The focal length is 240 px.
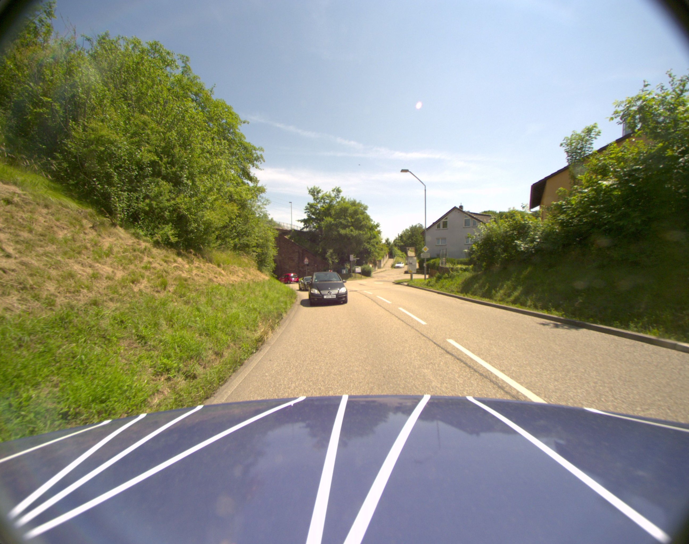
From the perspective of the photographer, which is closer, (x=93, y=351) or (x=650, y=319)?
(x=93, y=351)

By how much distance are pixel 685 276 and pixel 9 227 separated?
44.0 ft

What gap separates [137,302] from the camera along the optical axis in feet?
13.7

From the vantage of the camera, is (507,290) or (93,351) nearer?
(93,351)

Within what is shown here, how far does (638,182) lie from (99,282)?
12.9 m

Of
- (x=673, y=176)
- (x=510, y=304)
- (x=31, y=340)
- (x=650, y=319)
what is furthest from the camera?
(x=510, y=304)

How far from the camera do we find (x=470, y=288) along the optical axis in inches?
506

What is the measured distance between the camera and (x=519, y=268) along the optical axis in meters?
11.1

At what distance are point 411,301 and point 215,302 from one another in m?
8.45

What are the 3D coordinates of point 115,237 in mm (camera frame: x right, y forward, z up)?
(-5498, 5768, 886)

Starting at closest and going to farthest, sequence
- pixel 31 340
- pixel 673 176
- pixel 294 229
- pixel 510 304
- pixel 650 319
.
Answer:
pixel 31 340
pixel 650 319
pixel 673 176
pixel 510 304
pixel 294 229

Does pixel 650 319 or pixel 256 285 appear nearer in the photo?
pixel 650 319

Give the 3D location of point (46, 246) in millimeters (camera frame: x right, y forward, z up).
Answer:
(-5097, 4127, 475)

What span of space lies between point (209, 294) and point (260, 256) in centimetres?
1204

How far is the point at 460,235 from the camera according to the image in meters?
40.9

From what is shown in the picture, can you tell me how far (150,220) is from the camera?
707 centimetres

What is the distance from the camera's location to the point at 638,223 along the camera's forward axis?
6.97 meters

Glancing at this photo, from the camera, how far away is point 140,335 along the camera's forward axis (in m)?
3.52

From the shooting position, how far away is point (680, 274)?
5.68 meters

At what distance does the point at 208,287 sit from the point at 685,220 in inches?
526

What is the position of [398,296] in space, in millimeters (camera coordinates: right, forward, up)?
(2997, 13856, -1226)

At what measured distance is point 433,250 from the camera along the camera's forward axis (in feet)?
144

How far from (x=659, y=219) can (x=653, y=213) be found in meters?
1.50
